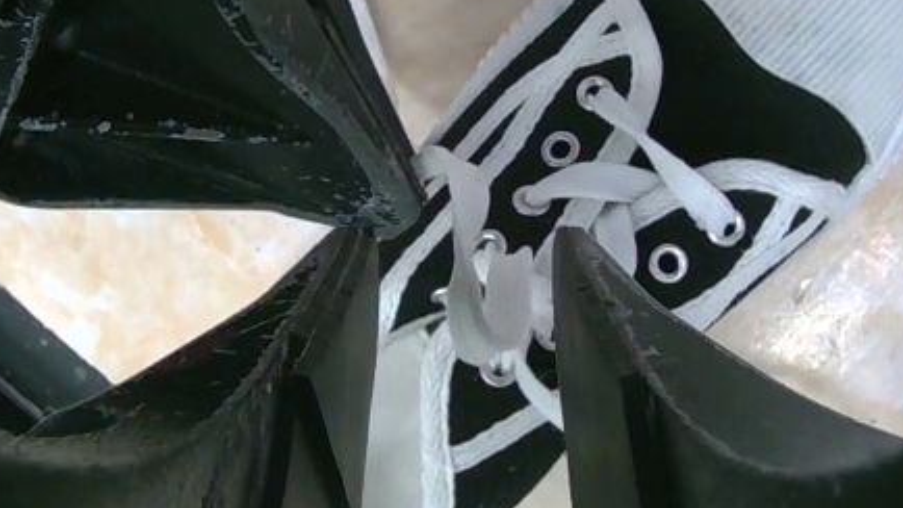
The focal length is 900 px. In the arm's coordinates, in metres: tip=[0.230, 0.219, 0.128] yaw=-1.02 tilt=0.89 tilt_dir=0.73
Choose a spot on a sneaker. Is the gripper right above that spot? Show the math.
Sneaker: at (700, 94)
Spot straight below the gripper: (515, 213)
Offset right in the image ≈ 0.041 m
Offset up in the image ≈ 0.027 m
Image right, in the arm's axes = (cos(yaw), sin(yaw)) = (cos(-1.02), sin(-1.02)) = (0.523, -0.852)
Image up, in the arm's axes = (-sin(yaw), cos(yaw)) = (0.852, 0.523)
Move = offset right × image right + offset up × image up = 0.041 × (0.523, -0.852) + 0.027 × (0.852, 0.523) = (0.044, -0.021) m
New position = tip + move = (0.230, 0.219) + (0.044, -0.021) = (0.274, 0.198) m
Length of the move = √(0.044² + (-0.021)²) = 0.049 m
Lined up (within 0.02 m)? 0.049 ≥ 0.02, so no
